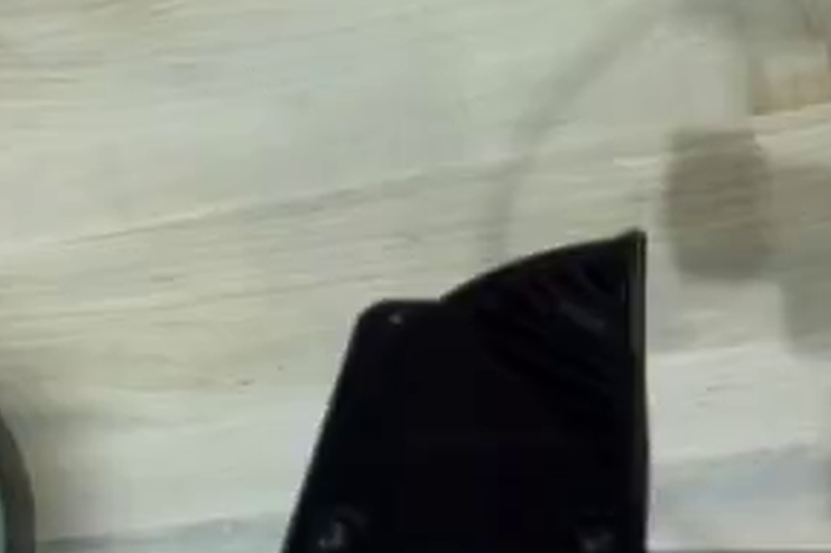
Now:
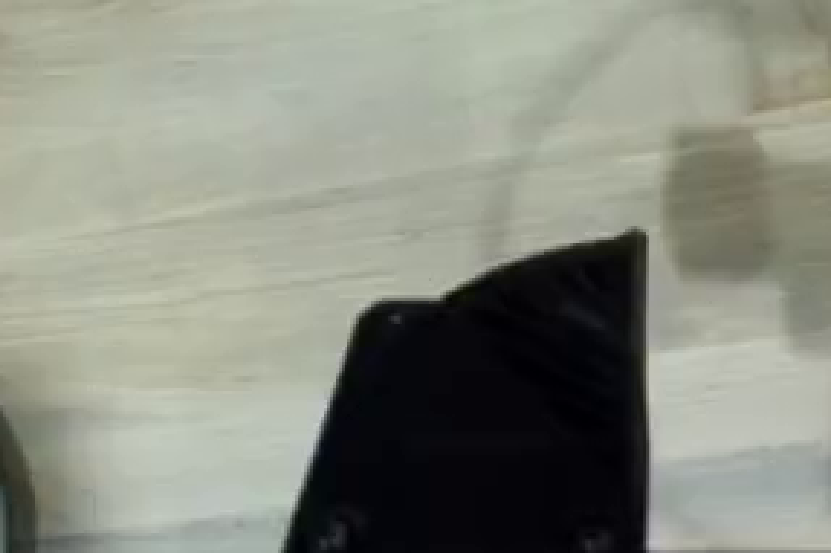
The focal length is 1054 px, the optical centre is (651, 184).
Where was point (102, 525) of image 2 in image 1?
[102, 528]
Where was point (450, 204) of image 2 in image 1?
[450, 206]
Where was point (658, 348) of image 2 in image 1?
[658, 350]
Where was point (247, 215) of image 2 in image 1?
[248, 218]
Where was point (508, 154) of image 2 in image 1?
[508, 157]
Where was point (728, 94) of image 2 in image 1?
[728, 96]
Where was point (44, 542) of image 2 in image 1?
[44, 545]
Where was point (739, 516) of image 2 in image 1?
[740, 519]
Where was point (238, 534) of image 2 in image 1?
[238, 536]
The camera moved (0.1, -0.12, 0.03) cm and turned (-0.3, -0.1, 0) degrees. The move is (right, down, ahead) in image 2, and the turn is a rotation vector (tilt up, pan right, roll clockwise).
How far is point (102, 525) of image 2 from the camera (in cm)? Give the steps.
In image 1: (102, 528)
Lens distortion: small
With the camera's turn undone = (102, 528) rotated by (0.3, 0.1, 0) degrees = (105, 522)
Shift in x = 105 - 102 = 3 px, too small to triangulate
Depth by eye ≈ 49.6 cm
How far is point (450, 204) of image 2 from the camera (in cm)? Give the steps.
In image 1: (450, 206)
Lens distortion: small
With the camera's turn undone = (450, 206) rotated by (0.3, 0.1, 0) degrees = (452, 200)
Shift in y = 200 - 204 = -4 px, too small to triangulate
Depth by eye ≈ 45.4 cm
